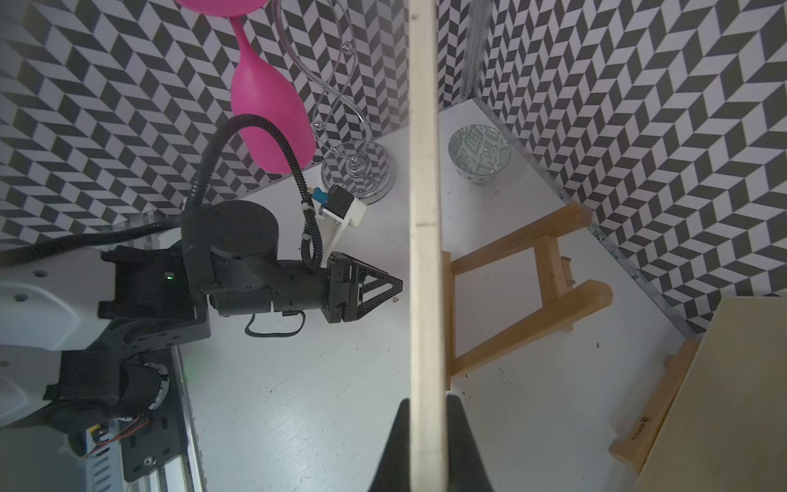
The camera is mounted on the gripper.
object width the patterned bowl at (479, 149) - 12 cm
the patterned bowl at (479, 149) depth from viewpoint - 58 cm
